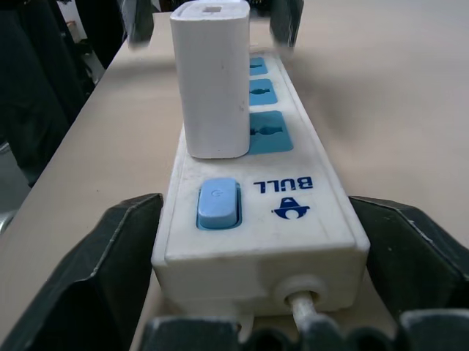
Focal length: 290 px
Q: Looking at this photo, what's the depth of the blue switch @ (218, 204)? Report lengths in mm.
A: 79 mm or so.
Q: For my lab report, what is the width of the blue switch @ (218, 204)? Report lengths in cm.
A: Close to 1.1 cm.
